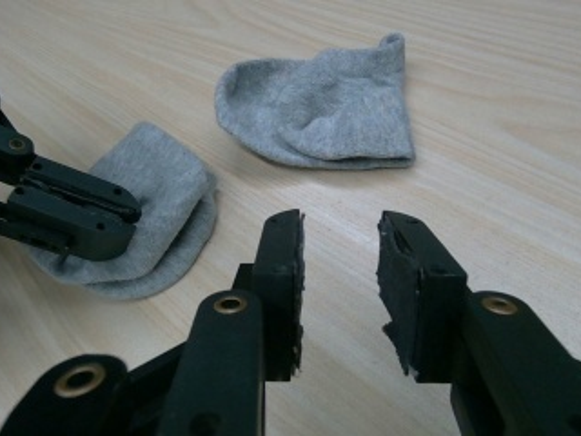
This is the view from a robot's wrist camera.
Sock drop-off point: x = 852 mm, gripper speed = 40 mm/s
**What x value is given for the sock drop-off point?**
852 mm

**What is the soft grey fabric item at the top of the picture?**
It looks like a grey sock.

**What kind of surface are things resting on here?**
They are on a light surface with a wood-grain look.

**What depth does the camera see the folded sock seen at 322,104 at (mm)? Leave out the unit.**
196

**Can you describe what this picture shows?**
Two grey socks lie on a pale wooden surface, with a black gripper open in the foreground and another black gripper over the sock on the left.

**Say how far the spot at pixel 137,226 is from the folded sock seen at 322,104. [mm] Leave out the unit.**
104

